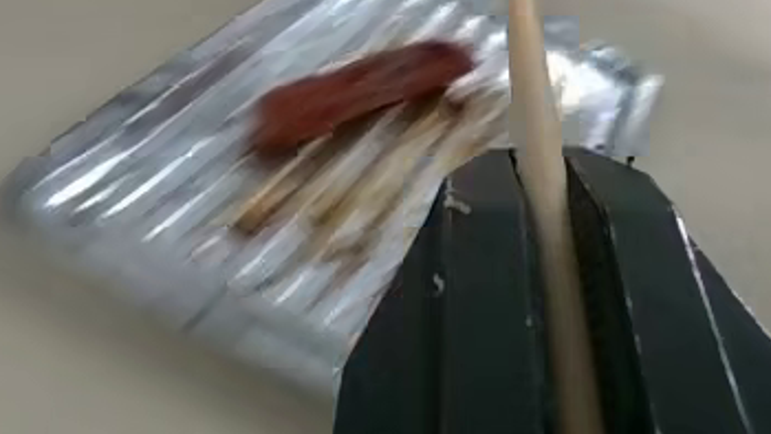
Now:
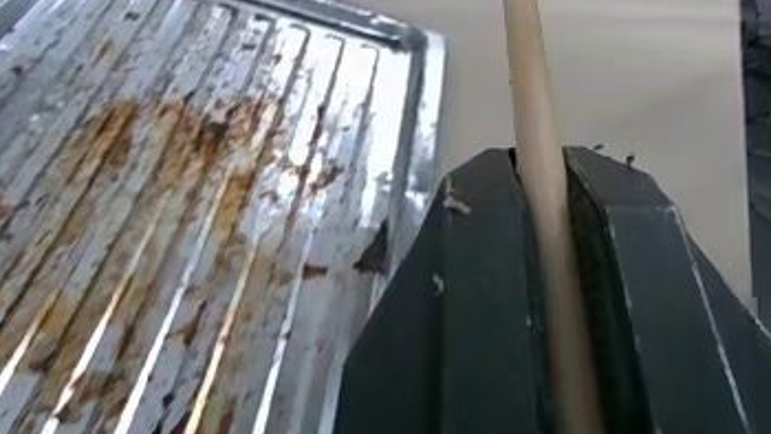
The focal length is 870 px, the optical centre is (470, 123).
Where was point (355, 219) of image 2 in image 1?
hidden
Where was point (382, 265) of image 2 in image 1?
hidden
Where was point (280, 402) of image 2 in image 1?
hidden
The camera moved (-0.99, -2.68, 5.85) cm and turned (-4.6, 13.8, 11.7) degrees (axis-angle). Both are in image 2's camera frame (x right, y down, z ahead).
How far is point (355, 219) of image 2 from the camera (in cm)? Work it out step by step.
Match in image 1: hidden, so can't triangulate
Estimated depth ≈ 25.2 cm
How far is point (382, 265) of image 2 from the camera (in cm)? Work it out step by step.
Match in image 1: hidden, so can't triangulate
Estimated depth ≈ 23.9 cm
